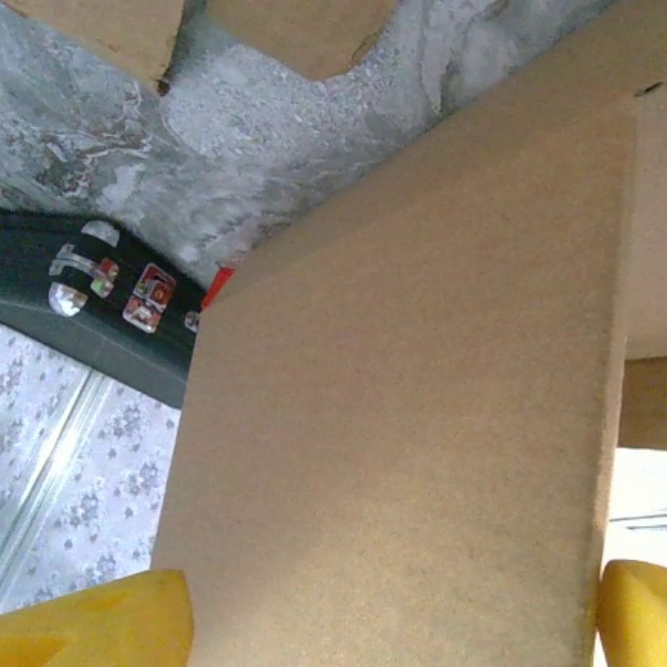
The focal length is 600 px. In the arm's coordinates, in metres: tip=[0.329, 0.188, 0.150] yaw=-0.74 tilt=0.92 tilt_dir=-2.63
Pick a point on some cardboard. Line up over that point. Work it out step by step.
Cardboard: at (315, 37)
Spot straight below the gripper: (545, 189)
Gap right in the picture ≈ -0.075 m
Gap up in the picture ≈ -0.038 m (as if seen from straight overhead; perspective puts the point's pixel above the landing spot)
Picture right, in the arm's axes = (cos(yaw), sin(yaw)) = (cos(-0.74), sin(-0.74)) = (0.738, -0.674)
Picture up, in the arm's axes = (-sin(yaw), cos(yaw)) = (0.674, 0.738)
Move = gap right × picture right + gap up × picture up = -0.075 × (0.738, -0.674) + (-0.038) × (0.674, 0.738) = (-0.081, 0.023) m
New position = tip + move = (0.329, 0.188) + (-0.081, 0.023) = (0.248, 0.211) m
Distance to move = √((-0.081)² + 0.023²) = 0.084 m
Lined up to begin with (within 0.02 m)? 0.084 ≥ 0.02, so no
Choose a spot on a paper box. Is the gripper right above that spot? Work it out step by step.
Paper box: at (383, 516)
Spot straight below the gripper: (545, 189)
Gap right in the picture ≈ -0.008 m
Gap up in the picture ≈ -0.041 m
Picture right, in the arm's axes = (cos(yaw), sin(yaw)) = (cos(-0.74), sin(-0.74)) = (0.738, -0.674)
Picture up, in the arm's axes = (-sin(yaw), cos(yaw)) = (0.674, 0.738)
Move = gap right × picture right + gap up × picture up = -0.008 × (0.738, -0.674) + (-0.041) × (0.674, 0.738) = (-0.034, -0.025) m
New position = tip + move = (0.329, 0.188) + (-0.034, -0.025) = (0.295, 0.163) m
Distance to move = √((-0.034)² + (-0.025)²) = 0.042 m
Lined up (within 0.02 m)? 0.042 ≥ 0.02, so no
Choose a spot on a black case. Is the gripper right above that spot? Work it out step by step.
Black case: at (20, 268)
Spot straight below the gripper: (545, 189)
Gap right in the picture ≈ -0.284 m
Gap up in the picture ≈ -0.244 m
Picture right, in the arm's axes = (cos(yaw), sin(yaw)) = (cos(-0.74), sin(-0.74)) = (0.738, -0.674)
Picture up, in the arm's axes = (-sin(yaw), cos(yaw)) = (0.674, 0.738)
Move = gap right × picture right + gap up × picture up = -0.284 × (0.738, -0.674) + (-0.244) × (0.674, 0.738) = (-0.374, 0.011) m
New position = tip + move = (0.329, 0.188) + (-0.374, 0.011) = (-0.045, 0.199) m
Distance to move = √((-0.374)² + 0.011²) = 0.374 m
Lined up (within 0.02 m)? 0.374 ≥ 0.02, so no
